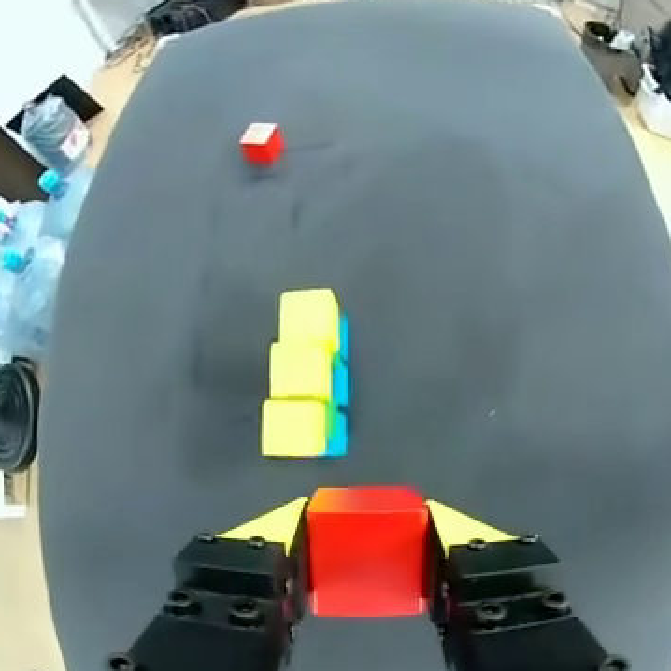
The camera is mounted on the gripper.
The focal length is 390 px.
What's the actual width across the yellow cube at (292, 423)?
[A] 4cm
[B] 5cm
[A]
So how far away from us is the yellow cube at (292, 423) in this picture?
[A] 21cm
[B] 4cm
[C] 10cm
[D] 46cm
[A]
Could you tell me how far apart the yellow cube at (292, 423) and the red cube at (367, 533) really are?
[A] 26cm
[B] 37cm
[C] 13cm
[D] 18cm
[C]
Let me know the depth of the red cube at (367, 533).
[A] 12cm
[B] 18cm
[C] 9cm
[C]
